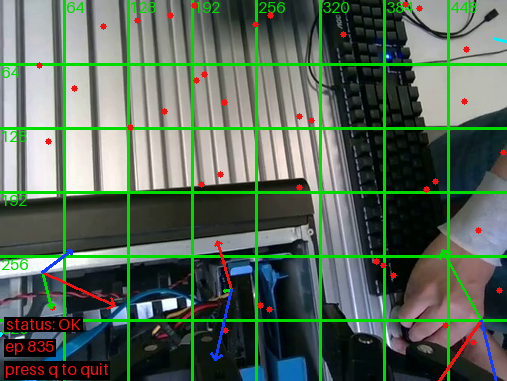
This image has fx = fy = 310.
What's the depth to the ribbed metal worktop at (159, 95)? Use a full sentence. The z-distance from the camera to the ribbed metal worktop at (159, 95) is 40.1 centimeters.
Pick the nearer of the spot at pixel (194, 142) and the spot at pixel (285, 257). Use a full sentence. Weighing the spot at pixel (194, 142) against the spot at pixel (285, 257) for camera distance, the nearer is the spot at pixel (285, 257).
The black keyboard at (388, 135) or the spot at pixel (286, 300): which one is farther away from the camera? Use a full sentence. Given the black keyboard at (388, 135) and the spot at pixel (286, 300), the farther one from the lens is the black keyboard at (388, 135).
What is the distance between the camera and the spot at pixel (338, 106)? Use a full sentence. Relative to the camera, the spot at pixel (338, 106) sits at a depth of 44.9 centimeters.
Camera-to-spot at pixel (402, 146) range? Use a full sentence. By my estimate, the spot at pixel (402, 146) is 43.0 centimeters from the camera.
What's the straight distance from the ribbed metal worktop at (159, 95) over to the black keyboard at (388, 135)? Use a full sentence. The ribbed metal worktop at (159, 95) and the black keyboard at (388, 135) are 31.2 centimeters apart.
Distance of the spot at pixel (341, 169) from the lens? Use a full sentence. Along the camera's viewing axis, the spot at pixel (341, 169) is 44.0 centimeters out.
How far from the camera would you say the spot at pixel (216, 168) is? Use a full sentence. The distance between the lens and the spot at pixel (216, 168) is 40.1 centimeters.
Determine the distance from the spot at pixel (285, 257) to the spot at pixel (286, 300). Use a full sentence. The straight-line distance between the spot at pixel (285, 257) and the spot at pixel (286, 300) is 3.7 centimeters.
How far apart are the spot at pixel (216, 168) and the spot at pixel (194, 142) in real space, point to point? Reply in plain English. Straight-line distance, the spot at pixel (216, 168) to the spot at pixel (194, 142): 4.4 centimeters.
